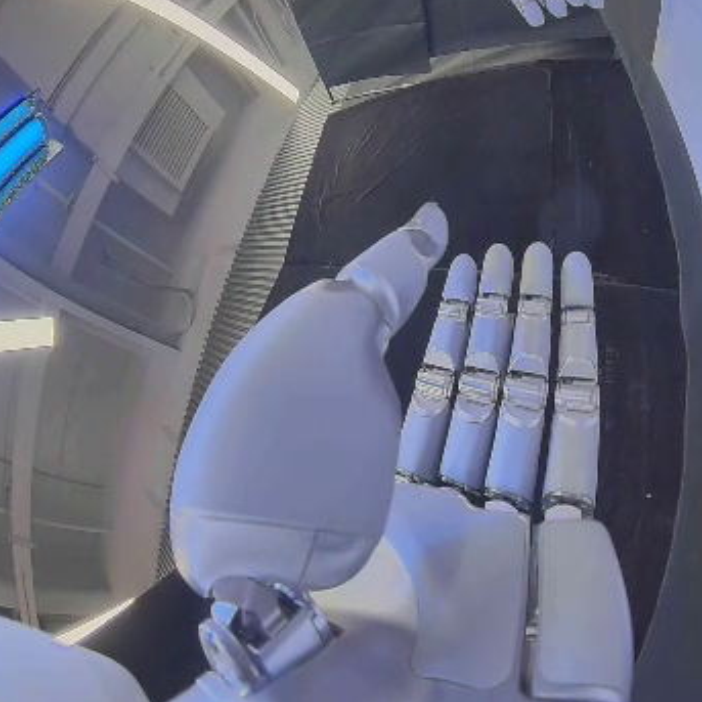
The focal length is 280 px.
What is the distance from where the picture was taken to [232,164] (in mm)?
1799

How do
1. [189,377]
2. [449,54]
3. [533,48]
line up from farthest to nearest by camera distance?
1. [189,377]
2. [449,54]
3. [533,48]

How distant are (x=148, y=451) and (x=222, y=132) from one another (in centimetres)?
187.9

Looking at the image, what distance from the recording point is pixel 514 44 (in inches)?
29.73

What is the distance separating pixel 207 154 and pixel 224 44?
0.74m

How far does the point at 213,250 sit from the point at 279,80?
991mm

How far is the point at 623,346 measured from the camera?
1.508 feet

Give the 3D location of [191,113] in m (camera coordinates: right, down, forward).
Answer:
(-1.200, -1.324, 1.553)

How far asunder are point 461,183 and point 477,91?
0.42 m

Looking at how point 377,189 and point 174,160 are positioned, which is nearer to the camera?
point 377,189

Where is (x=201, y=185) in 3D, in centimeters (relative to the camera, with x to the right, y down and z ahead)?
(-111.7, -93.5, 174.6)

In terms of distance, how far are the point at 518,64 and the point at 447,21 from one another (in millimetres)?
343

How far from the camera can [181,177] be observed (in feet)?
5.33

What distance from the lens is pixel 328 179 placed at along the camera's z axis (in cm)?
118.0

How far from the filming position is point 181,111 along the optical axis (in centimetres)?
148.2

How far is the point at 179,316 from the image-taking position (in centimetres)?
157.4

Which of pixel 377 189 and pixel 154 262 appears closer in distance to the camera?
pixel 377 189

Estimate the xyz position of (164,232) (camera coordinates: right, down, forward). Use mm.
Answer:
(-1337, -635, 1676)

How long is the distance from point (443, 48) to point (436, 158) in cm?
55.3

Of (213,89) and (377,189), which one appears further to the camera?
(213,89)

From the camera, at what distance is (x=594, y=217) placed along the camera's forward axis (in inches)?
21.13

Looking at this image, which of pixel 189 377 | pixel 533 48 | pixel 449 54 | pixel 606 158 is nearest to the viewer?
pixel 606 158

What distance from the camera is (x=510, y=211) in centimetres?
68.3
